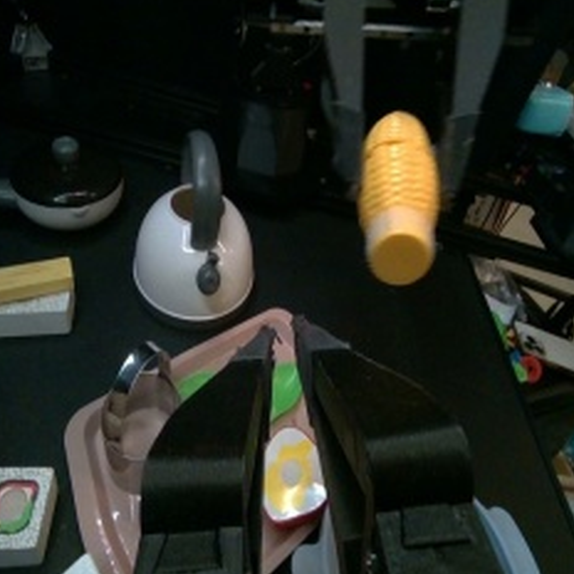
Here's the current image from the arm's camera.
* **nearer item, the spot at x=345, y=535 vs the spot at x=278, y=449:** the spot at x=345, y=535
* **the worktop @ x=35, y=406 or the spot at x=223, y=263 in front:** the worktop @ x=35, y=406
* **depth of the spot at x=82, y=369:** 317 mm
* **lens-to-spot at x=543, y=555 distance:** 310 mm
